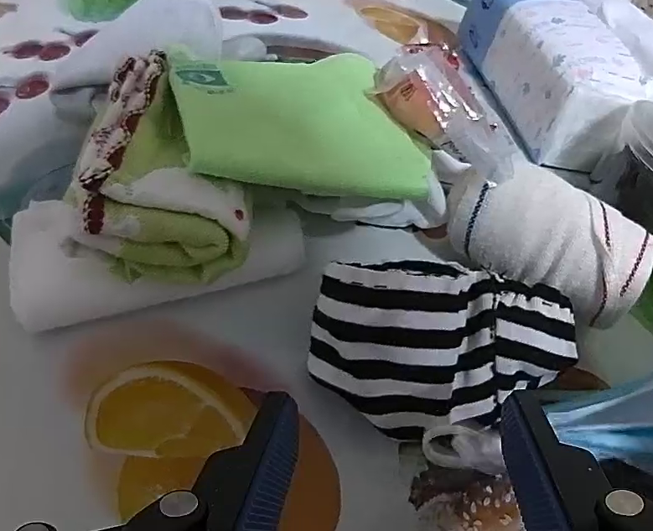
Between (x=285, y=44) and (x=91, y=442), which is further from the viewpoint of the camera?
(x=285, y=44)

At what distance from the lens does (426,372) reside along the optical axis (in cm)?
14.3

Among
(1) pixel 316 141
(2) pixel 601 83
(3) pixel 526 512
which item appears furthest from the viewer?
(2) pixel 601 83

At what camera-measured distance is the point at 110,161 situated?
5.13 inches

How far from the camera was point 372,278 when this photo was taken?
14.4 centimetres

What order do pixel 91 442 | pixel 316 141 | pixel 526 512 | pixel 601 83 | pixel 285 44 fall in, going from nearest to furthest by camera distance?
pixel 526 512 < pixel 91 442 < pixel 316 141 < pixel 601 83 < pixel 285 44

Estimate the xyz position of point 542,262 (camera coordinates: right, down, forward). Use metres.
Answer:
(0.074, -0.001, 0.167)

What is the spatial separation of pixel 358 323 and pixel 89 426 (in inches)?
3.45

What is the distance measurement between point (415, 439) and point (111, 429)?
3.68 inches

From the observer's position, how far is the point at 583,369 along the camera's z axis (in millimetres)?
180

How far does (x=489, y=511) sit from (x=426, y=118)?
12.9 cm

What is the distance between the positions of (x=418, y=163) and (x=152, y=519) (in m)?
0.132

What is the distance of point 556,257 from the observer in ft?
0.540

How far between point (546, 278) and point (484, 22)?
0.674 ft

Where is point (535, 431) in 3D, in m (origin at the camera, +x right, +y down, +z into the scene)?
(0.042, 0.034, 0.095)

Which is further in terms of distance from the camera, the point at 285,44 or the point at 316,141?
the point at 285,44

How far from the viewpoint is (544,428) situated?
9.5cm

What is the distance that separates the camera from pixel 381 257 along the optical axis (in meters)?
0.199

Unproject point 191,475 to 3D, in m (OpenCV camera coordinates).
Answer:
(-0.040, 0.059, 0.137)

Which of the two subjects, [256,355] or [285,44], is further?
[285,44]

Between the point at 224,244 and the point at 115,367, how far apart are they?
0.058 meters

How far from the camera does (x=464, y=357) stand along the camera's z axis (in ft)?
0.486

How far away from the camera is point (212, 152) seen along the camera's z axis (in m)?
0.137
